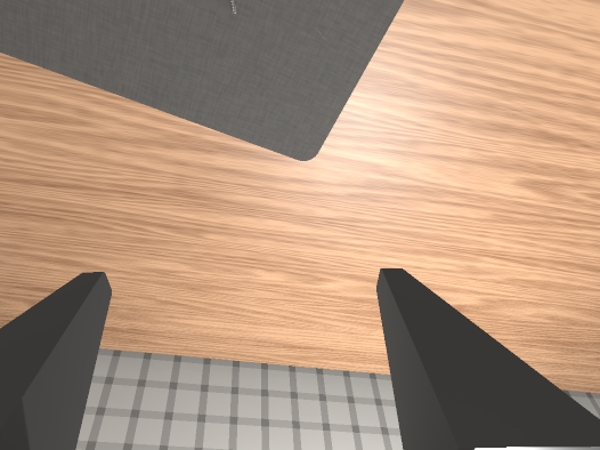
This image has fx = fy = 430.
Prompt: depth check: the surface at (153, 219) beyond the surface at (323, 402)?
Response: no

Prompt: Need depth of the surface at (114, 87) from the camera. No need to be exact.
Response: 384 millimetres

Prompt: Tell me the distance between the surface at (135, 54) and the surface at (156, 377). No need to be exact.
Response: 469 millimetres

